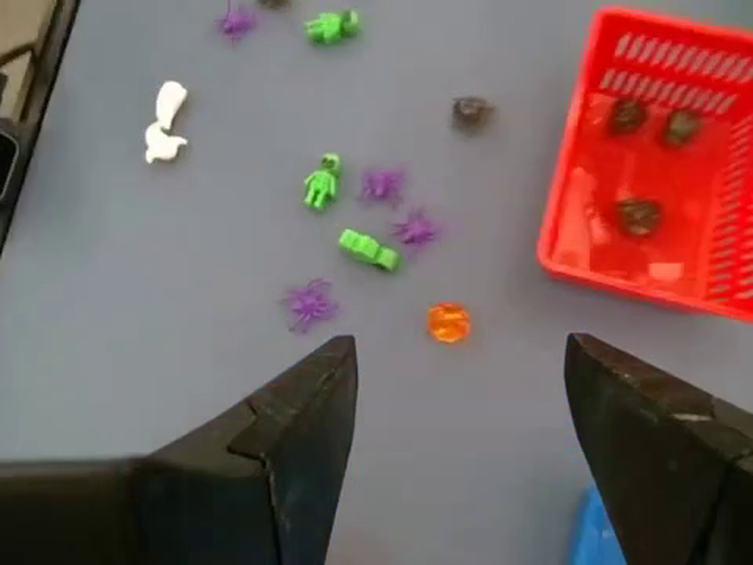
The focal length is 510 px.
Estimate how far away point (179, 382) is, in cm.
28.9
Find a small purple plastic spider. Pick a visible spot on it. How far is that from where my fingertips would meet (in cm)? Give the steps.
Where the fingertips would meet: at (460, 367), depth ~ 10.9 cm
Small purple plastic spider: at (311, 306), depth ~ 29.5 cm
Ahead = object depth - fingertip depth = 29.5 - 10.9 = 18.6 cm
Right of the fingertips ~ -6.8 cm
Down from the fingertips ~ -0.3 cm
Straight-line distance = sqrt(ahead**2 + right**2 + down**2) = sqrt(18.6**2 + (-6.8)**2 + (-0.3)**2) = 19.8 cm
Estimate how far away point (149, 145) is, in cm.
31.8
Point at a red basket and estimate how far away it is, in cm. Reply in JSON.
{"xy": [712, 264], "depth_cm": 28.3}
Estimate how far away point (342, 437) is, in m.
0.091
